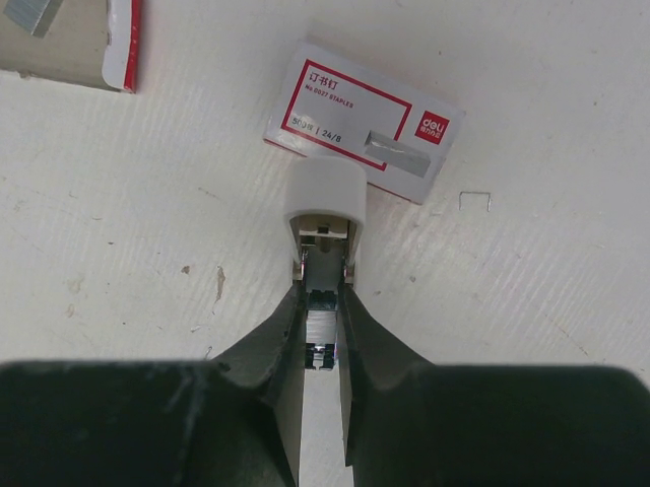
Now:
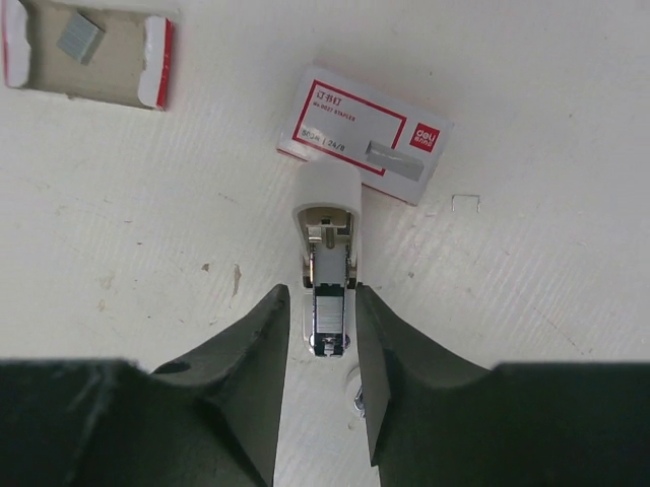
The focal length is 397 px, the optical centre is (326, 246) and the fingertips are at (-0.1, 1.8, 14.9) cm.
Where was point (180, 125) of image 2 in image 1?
[153, 110]
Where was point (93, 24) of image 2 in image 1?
out of view
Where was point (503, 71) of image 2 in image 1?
[522, 51]
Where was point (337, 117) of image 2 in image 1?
[333, 103]
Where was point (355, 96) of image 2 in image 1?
[354, 79]
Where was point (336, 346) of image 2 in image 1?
[326, 357]
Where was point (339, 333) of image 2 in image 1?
[330, 343]
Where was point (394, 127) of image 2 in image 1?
[398, 115]
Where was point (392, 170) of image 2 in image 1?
[394, 165]
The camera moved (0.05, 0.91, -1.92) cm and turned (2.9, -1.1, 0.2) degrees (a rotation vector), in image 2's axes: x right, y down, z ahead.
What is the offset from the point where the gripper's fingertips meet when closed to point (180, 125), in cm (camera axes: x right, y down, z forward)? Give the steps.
Match in image 1: (153, 110)
Lens distortion: small
With the camera's turn undone = (153, 110) rotated by (-2.9, 1.1, -0.2) degrees = (164, 134)
Parallax in x = 164 - 180 = -16 px
Pixels from centre = 164 - 326 = -162 px
Depth = (focal length * move right - pixels from centre * move ahead) / parallax = (397 * 0.05 - (-162) * (-1.92)) / (-16) = (19.85 - 311.04) / (-16) = -291.19 / (-16) = 18.2 cm
Right of the camera = (x - centre x) * depth / focal length = (180 - 326) * 18.2 / 397 = -6.7 cm
Down from the camera = (y - centre y) * depth / focal length = (125 - 246) * 18.2 / 397 = -5.5 cm
From the fingertips = (right, down, depth) - fingertips = (-6.7, -5.5, 18.2) - (-0.1, 1.8, 14.9) = (-6.6, -7.3, 3.3) cm
Between the fingers? no
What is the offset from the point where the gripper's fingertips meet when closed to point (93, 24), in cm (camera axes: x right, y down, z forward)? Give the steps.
Match in image 1: out of view, so can't triangulate
Estimated depth ≈ 17.7 cm
Right of the camera ≈ -10.5 cm
Down from the camera ≈ -10.0 cm
From the fingertips = (right, down, depth) - fingertips = (-10.5, -10.0, 17.7) - (-0.1, 1.8, 14.9) = (-10.4, -11.8, 2.8) cm
Between the fingers? no
